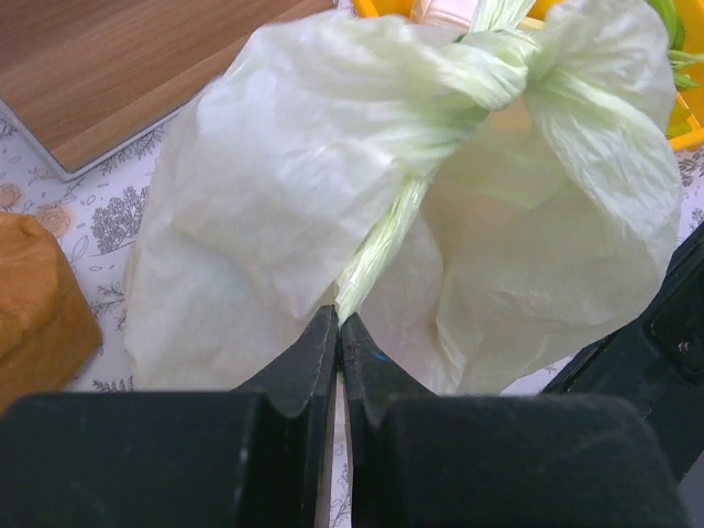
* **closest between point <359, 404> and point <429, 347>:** point <359, 404>
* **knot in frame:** true
